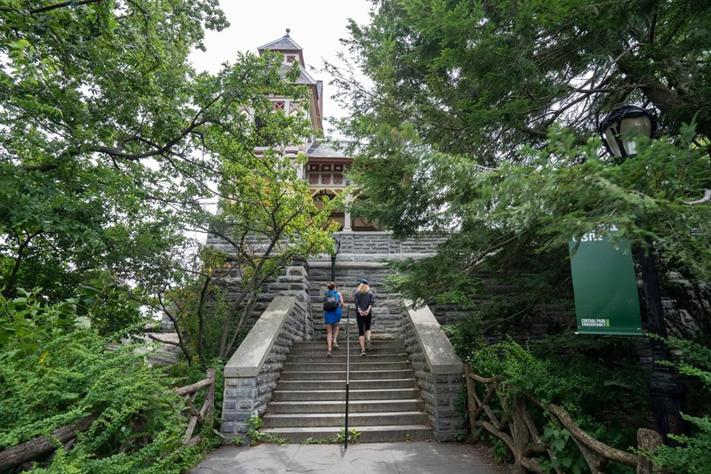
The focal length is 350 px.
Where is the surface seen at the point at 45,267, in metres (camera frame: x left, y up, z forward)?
(4.90, -0.48, 5.60)

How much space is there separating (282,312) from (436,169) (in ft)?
17.3

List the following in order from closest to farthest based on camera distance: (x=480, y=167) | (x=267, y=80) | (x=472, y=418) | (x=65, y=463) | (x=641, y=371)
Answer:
(x=65, y=463) < (x=480, y=167) < (x=641, y=371) < (x=472, y=418) < (x=267, y=80)

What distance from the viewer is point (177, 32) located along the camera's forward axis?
6.81 m

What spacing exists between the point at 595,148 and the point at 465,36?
2.21 metres

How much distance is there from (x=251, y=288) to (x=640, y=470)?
6.34 meters

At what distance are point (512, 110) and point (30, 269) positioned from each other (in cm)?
723

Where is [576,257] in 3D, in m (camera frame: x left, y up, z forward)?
(-2.12, -0.20, 3.40)

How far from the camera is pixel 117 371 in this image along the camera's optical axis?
266 cm

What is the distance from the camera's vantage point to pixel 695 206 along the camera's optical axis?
1906mm

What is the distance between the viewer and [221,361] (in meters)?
6.09

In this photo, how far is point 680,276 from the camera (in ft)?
16.9

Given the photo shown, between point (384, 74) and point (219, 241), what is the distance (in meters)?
7.08

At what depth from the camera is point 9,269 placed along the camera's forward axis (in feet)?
18.5

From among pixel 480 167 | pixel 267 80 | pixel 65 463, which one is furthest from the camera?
pixel 267 80

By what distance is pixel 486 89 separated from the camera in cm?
421

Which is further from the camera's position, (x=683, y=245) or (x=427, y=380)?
(x=427, y=380)

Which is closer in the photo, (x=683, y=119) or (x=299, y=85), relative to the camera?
(x=683, y=119)

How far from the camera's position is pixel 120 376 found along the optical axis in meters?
2.67

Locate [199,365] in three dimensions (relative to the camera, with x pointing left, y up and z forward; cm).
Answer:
(265, -218, 603)

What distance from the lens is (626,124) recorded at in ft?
9.89

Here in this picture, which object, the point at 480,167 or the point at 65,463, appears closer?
the point at 65,463

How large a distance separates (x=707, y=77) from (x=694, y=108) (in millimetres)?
302
